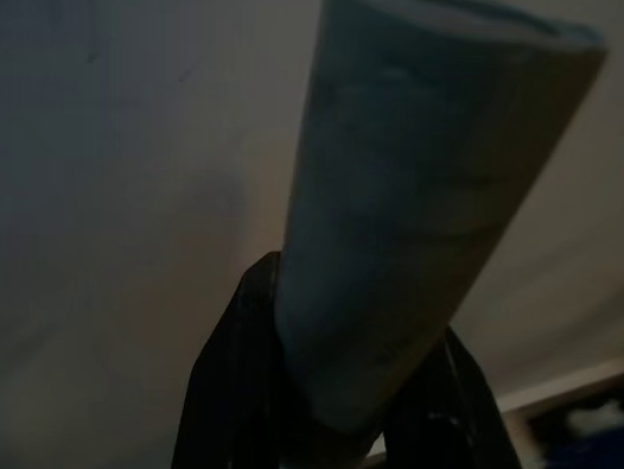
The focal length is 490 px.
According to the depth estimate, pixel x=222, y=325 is 7 centimeters from the camera.
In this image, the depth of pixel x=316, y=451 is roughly 8 centimeters.
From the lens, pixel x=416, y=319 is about 6 centimeters away.
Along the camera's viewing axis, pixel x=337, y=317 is 6 centimeters out.
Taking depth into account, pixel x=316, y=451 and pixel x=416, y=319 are 3 centimeters apart.
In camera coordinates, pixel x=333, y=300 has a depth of 6 centimeters.
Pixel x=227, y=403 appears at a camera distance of 6 centimeters.
